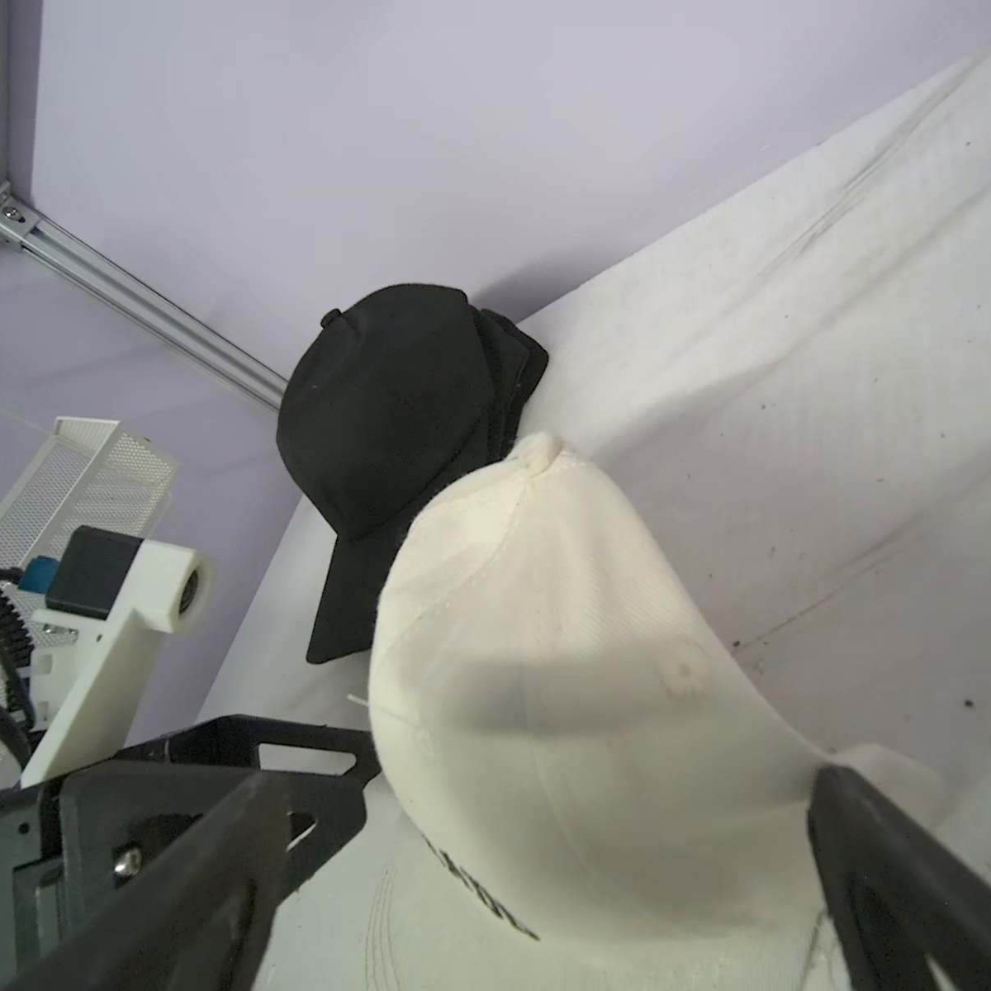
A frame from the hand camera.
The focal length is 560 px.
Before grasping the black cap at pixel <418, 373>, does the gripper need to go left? Yes
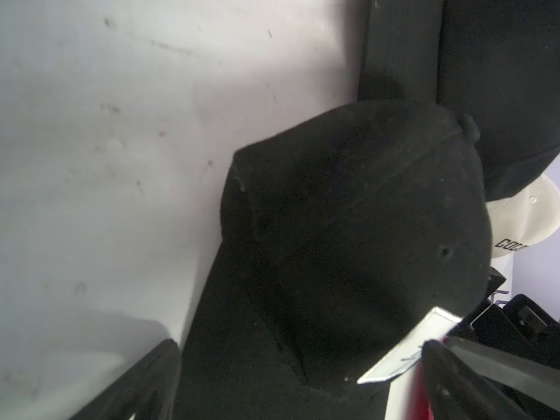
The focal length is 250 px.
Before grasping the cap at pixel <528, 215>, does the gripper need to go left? No
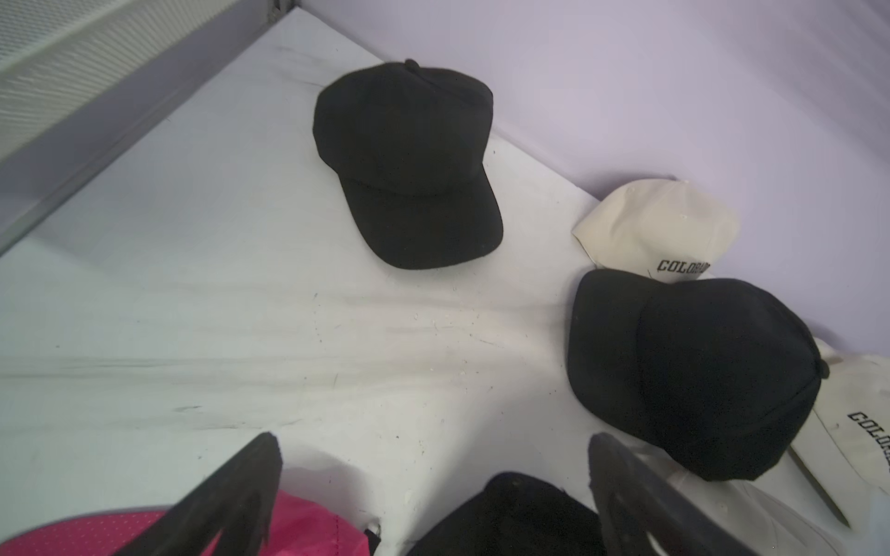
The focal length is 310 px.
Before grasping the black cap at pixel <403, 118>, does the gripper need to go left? Yes
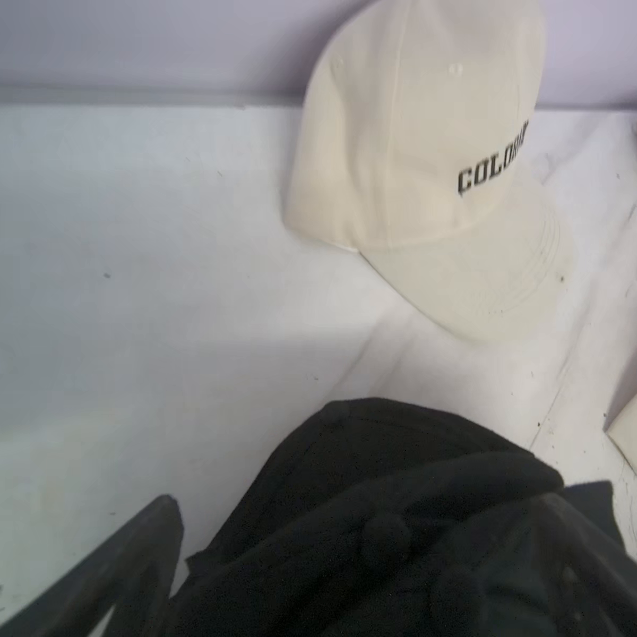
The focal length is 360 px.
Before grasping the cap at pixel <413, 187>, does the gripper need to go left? No
